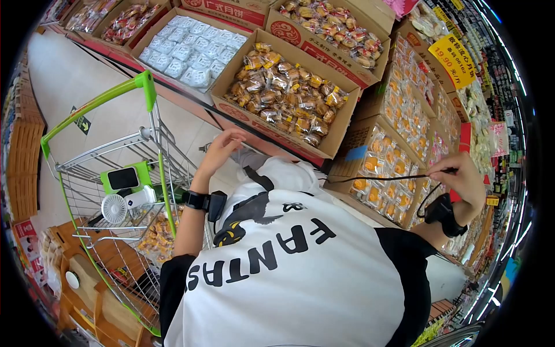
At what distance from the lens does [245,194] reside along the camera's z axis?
381 mm

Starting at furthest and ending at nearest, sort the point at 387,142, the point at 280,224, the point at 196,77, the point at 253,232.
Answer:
the point at 387,142
the point at 196,77
the point at 253,232
the point at 280,224

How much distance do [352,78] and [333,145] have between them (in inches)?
9.13

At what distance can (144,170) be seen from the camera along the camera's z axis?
1.614 ft

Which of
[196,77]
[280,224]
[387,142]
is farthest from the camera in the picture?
[387,142]

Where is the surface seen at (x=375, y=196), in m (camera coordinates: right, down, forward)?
(0.344, 0.103, 0.495)

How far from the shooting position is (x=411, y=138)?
1.808 feet

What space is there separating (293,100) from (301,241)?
477 millimetres

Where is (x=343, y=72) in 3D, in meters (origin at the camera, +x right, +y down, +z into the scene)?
(0.235, -0.292, 0.470)

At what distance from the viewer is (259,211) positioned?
0.281 metres

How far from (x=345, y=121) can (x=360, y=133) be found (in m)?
0.097

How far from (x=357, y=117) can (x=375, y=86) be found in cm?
15.5

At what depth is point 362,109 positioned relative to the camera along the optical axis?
613 millimetres

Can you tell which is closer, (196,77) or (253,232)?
(253,232)

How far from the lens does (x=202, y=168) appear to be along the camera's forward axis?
1.185 ft

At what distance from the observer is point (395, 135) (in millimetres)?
521

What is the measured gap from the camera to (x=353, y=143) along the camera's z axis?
0.566 m

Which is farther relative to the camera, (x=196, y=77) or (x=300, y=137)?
(x=300, y=137)

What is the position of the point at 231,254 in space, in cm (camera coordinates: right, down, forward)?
(-4.8, 11.6, 20.7)

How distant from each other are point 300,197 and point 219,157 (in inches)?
7.70

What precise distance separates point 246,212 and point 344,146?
1.582ft

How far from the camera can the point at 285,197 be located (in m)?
0.286
